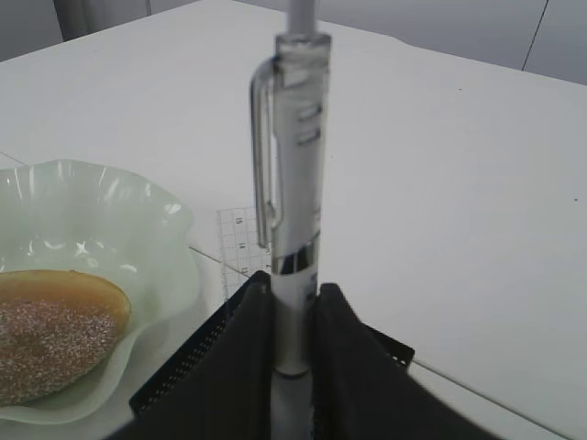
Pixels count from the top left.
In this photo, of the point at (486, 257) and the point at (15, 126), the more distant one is the point at (15, 126).
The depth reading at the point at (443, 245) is 37.5 centimetres.
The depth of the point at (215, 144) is 49.0 centimetres.
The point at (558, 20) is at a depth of 70.3 centimetres.
